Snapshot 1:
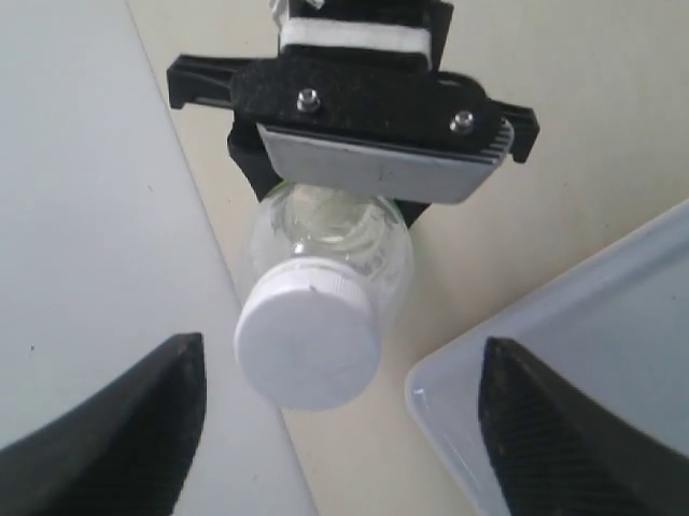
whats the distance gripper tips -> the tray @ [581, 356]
9.0 in
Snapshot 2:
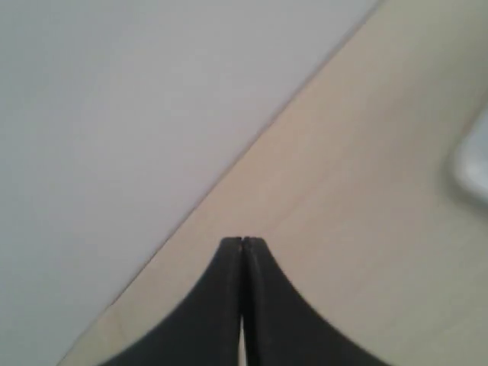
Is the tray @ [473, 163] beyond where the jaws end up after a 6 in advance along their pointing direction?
Yes
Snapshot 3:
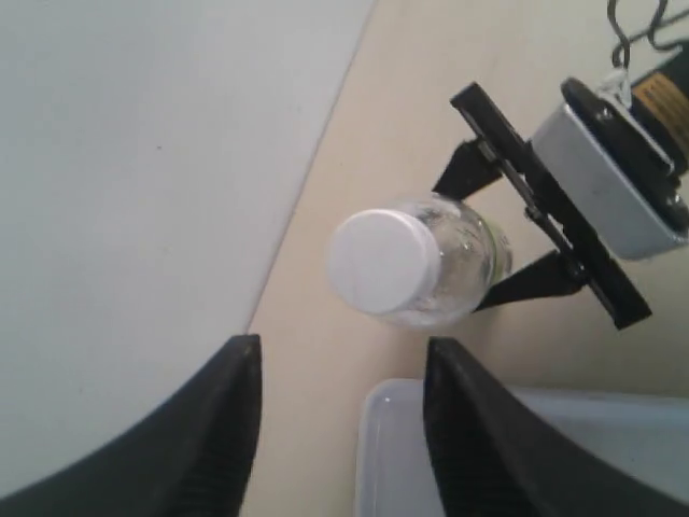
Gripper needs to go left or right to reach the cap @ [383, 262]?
Right
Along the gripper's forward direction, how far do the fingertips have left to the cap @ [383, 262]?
2.8 in
